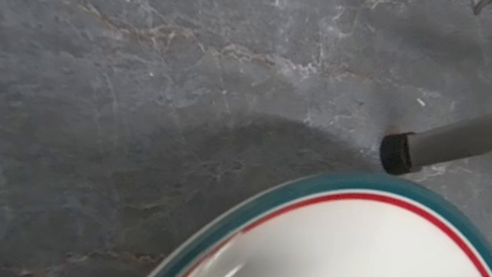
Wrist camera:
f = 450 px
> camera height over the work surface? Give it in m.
It's 0.118 metres up.
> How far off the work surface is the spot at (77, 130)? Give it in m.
Its height is 0.000 metres.
